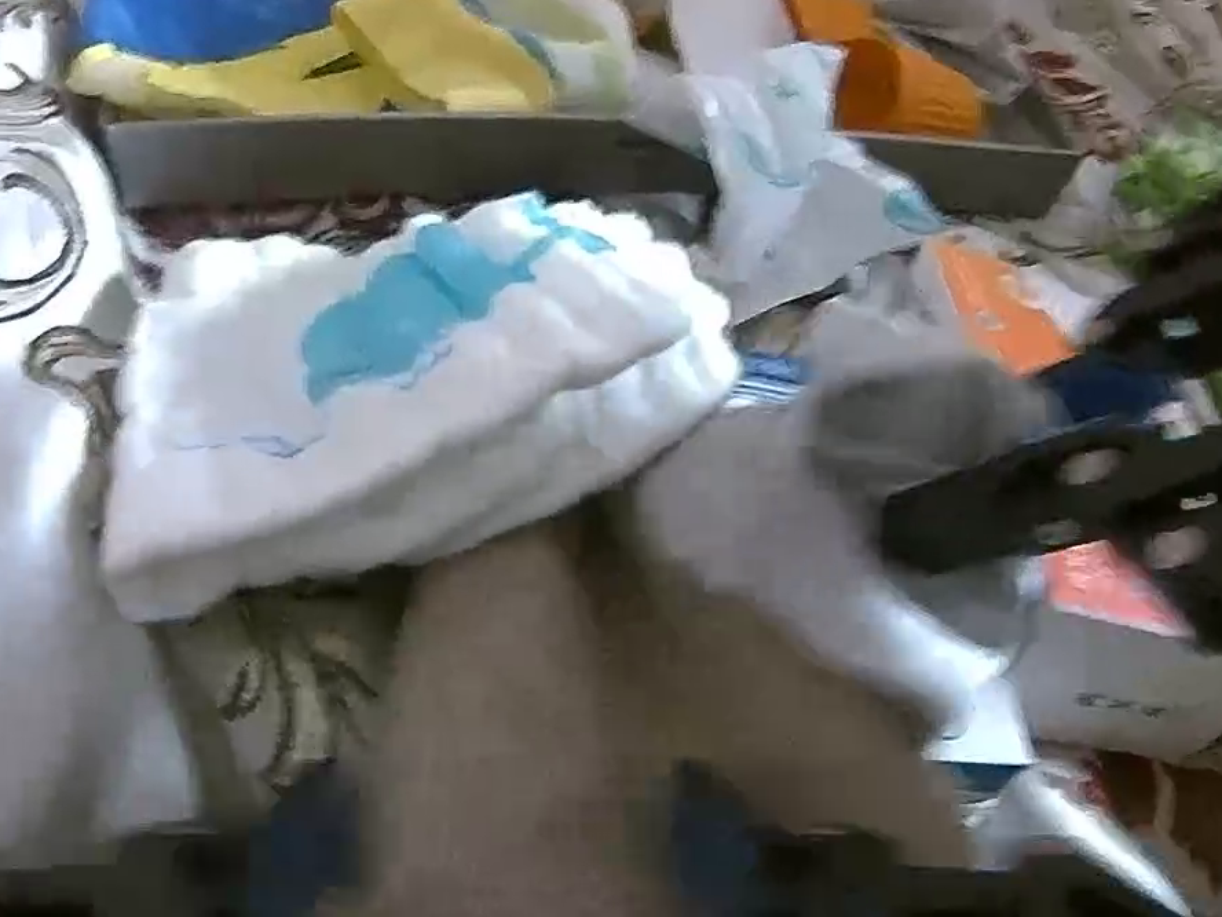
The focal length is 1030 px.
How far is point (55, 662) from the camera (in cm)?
14.5
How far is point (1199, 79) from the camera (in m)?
0.40
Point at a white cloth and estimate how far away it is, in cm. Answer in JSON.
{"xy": [410, 398], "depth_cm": 16.3}
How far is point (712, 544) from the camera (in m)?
0.16
